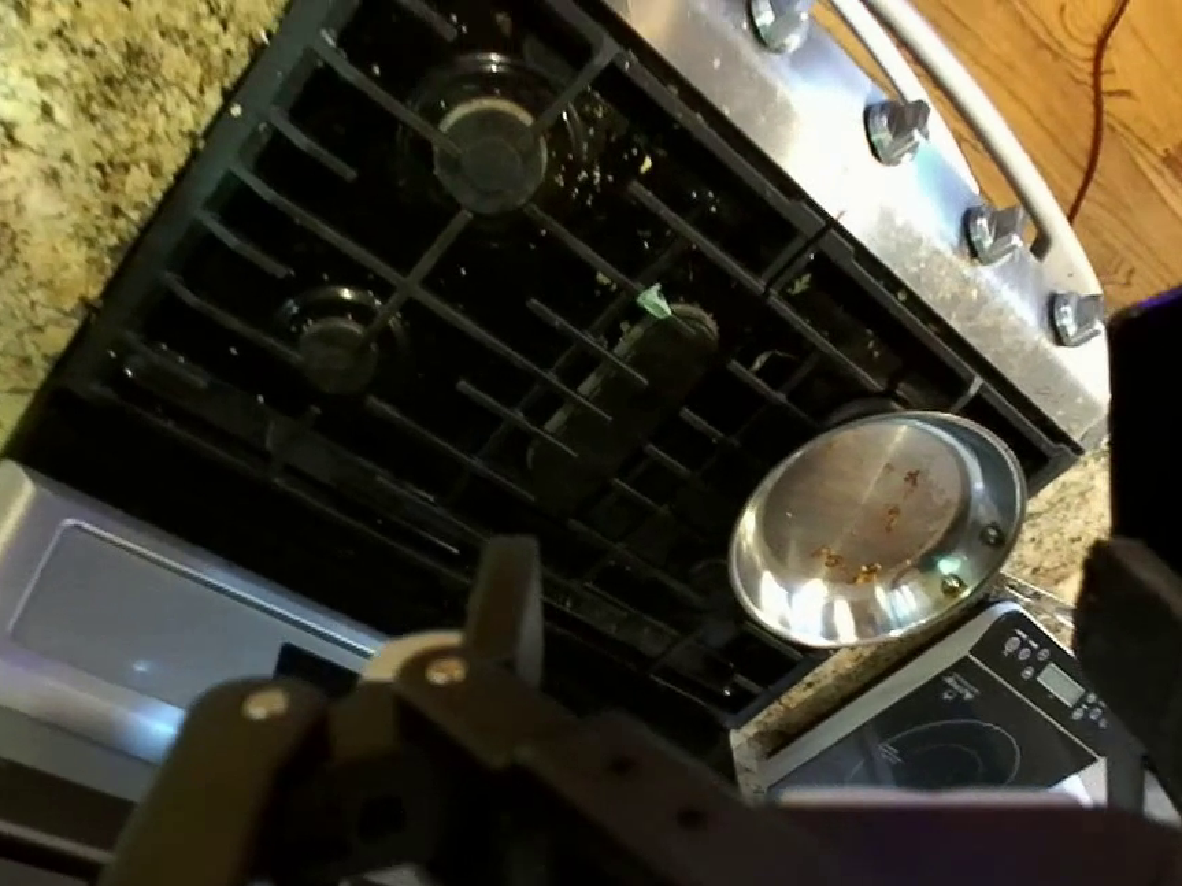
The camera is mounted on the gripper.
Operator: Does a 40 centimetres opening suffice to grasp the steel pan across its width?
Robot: Yes
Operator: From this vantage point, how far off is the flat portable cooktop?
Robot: 113.7 centimetres, roughly.
